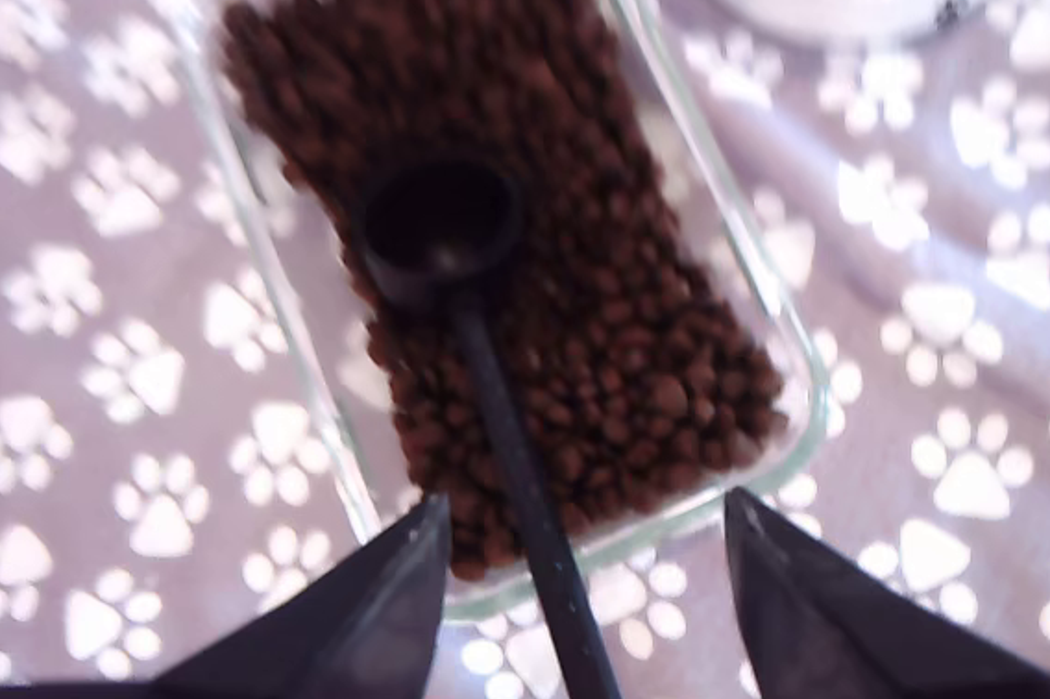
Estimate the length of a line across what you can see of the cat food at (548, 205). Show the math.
True size ≈ 9.7 cm
Edges: (360, 294), (652, 157)
Size in the image = √((652 − 360)² + (294 − 157)²) = 323 px
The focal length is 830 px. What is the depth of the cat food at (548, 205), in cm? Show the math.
Depth = focal length × true size ÷ size in the image = 830 × 9.7 ÷ 323 = 24.9 cm
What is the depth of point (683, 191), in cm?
26.4
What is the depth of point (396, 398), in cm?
24.0
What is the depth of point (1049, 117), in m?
0.261
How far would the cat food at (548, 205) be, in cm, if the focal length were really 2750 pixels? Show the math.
Depth = focal length × true size ÷ size in the image = 2750 × 9.7 ÷ 323 = 82.6 cm
